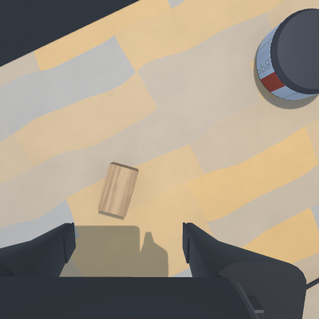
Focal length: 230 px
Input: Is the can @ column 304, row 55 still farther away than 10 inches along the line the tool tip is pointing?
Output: No.
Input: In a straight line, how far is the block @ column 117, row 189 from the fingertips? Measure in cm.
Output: Around 9.8 centimeters to the block @ column 117, row 189.
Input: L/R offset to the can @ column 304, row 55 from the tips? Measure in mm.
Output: That's 166 millimeters to the right.
